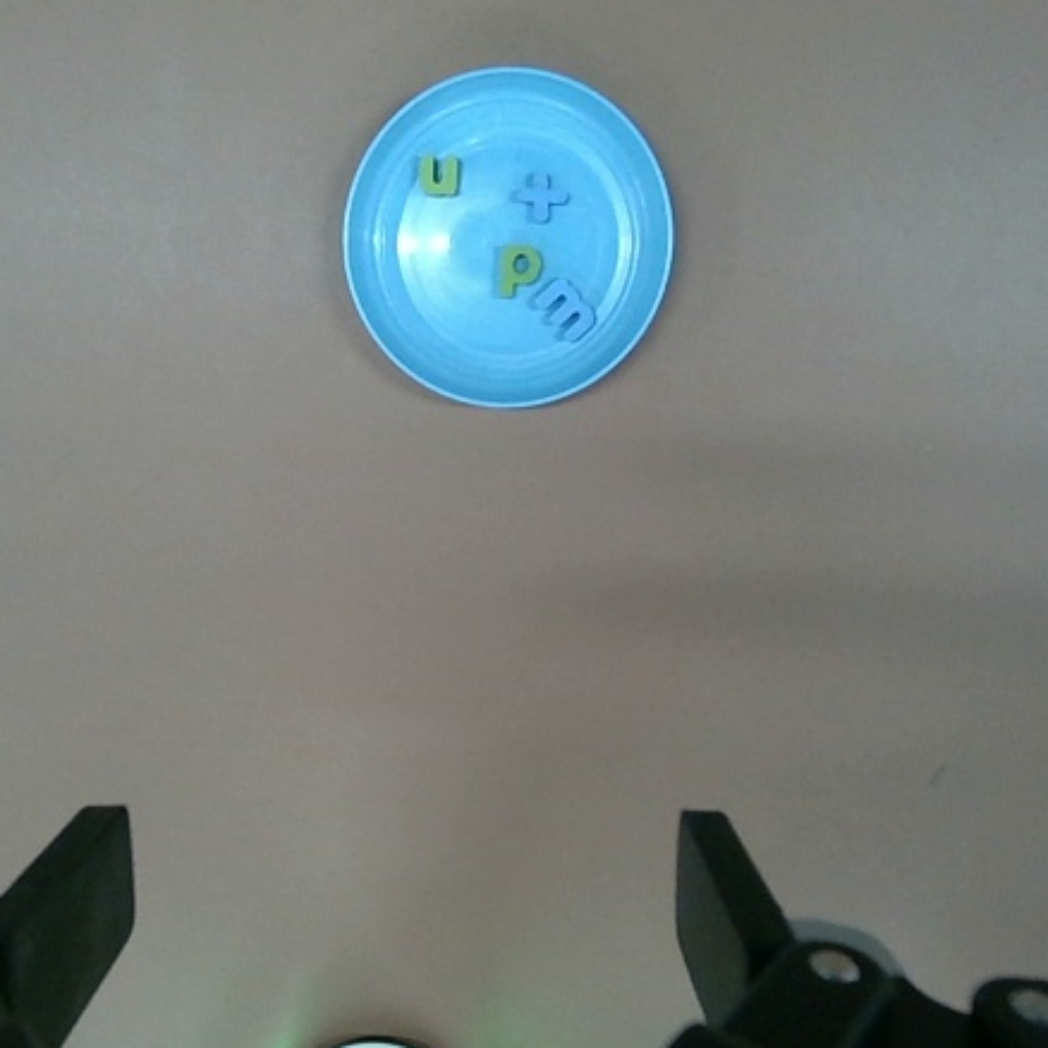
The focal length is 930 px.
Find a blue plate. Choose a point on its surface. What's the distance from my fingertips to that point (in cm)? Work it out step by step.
Where the fingertips would meet: at (404, 863), depth ≈ 16.4 cm
Blue plate: at (410, 288), depth ≈ 58.8 cm
Forward = object depth - fingertip depth = 58.8 - 16.4 = 42.4 cm
Right of the fingertips ≈ -2.3 cm
Down from the fingertips ≈ -20.4 cm
Distance = sqrt(forward^2 + right^2 + down^2) = sqrt(42.4^2 + (-2.3)^2 + (-20.4)^2) = 47.1 cm
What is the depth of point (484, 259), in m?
0.584
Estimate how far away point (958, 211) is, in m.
0.575
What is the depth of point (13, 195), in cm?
58.6
